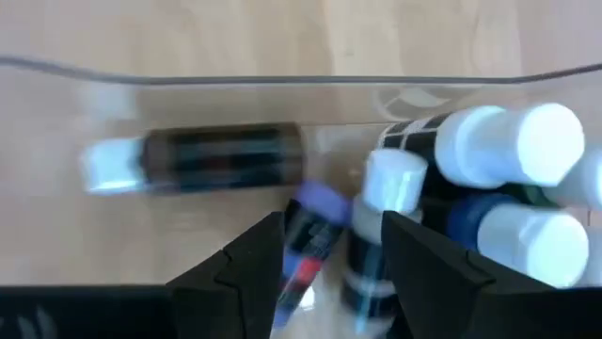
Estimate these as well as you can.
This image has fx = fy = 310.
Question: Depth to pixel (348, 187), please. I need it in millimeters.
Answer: 190 mm.

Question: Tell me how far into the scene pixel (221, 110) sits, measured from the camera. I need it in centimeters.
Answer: 17.2 cm.

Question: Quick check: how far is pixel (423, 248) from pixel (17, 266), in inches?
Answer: That's roughly 7.8 in.

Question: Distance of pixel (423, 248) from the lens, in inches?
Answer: It's roughly 3.0 in from the lens.

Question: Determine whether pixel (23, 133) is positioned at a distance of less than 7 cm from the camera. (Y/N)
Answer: N

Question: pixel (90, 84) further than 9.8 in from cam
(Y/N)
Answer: N

